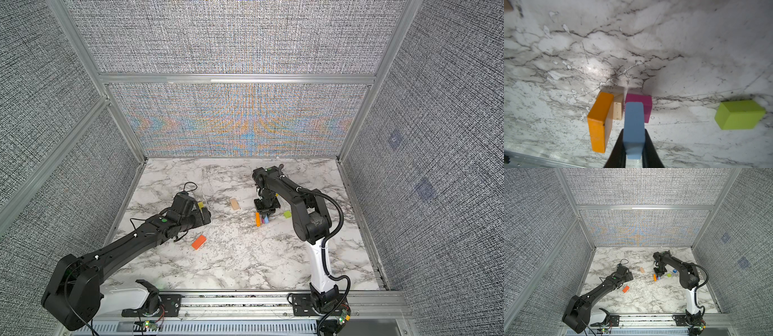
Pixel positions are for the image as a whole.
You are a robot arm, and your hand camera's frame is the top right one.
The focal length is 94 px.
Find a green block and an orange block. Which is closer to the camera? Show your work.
Green block: at (736, 114), depth ≈ 9.5 cm
Orange block: at (599, 120), depth ≈ 7.2 cm
Compare the depths: 7.2 < 9.5
Closer: orange block
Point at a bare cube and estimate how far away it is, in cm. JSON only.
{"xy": [618, 108], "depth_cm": 10.6}
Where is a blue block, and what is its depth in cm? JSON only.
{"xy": [633, 114], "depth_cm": 7.2}
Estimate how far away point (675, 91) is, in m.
0.105
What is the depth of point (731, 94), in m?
0.101
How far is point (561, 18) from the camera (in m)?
0.077
